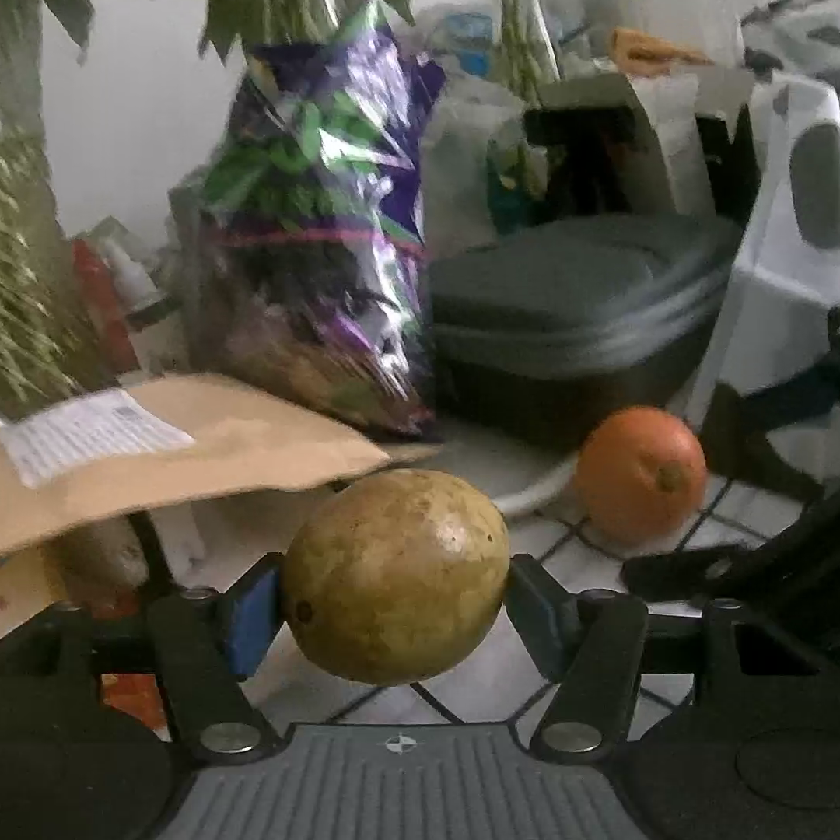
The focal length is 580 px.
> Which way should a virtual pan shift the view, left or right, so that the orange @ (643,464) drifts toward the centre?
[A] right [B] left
A
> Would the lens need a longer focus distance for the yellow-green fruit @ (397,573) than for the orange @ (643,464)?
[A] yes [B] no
B
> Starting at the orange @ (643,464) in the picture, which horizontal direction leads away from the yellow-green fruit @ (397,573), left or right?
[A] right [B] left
A
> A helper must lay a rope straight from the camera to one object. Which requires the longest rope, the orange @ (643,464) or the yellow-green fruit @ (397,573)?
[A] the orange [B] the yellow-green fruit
A
